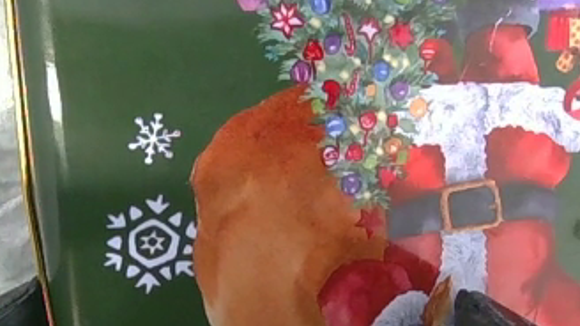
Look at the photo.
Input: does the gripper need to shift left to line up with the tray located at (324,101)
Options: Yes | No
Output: No
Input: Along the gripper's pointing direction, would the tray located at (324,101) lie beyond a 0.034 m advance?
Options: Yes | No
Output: No
